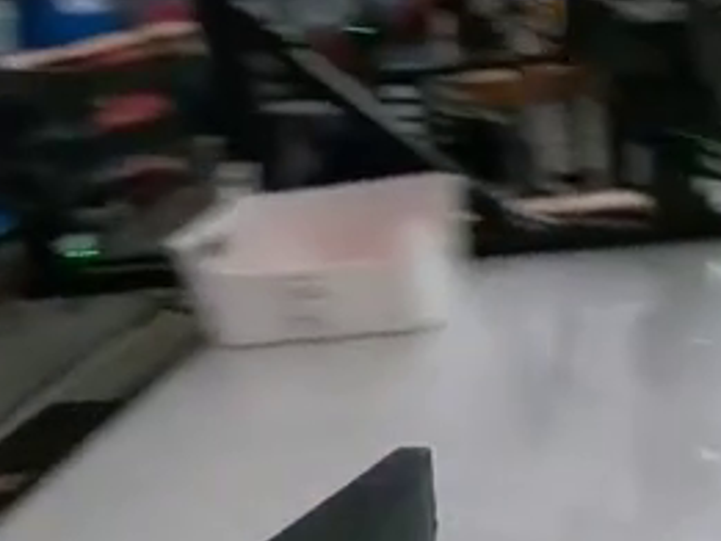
- how far apart the surface at (393, 293) and the surface at (109, 238)
No need to be exact. Tell me briefly.
- Around 15 inches.
- Check whether the distance from the camera to the surface at (393, 293) is below 53 inches. (yes/no)
- Yes.
- Please determine how far apart the surface at (520, 230) and the surface at (299, 512) are. No need to be exact. Tell me briefly.
- Straight line: 15 inches.
- Which one is deeper in the image, the surface at (183, 349) or the surface at (299, 512)? Tell me briefly.
- Probably the surface at (183, 349).
- I need to know: is the surface at (277, 23) nearer the camera than the surface at (109, 238) is? (yes/no)
- Yes.
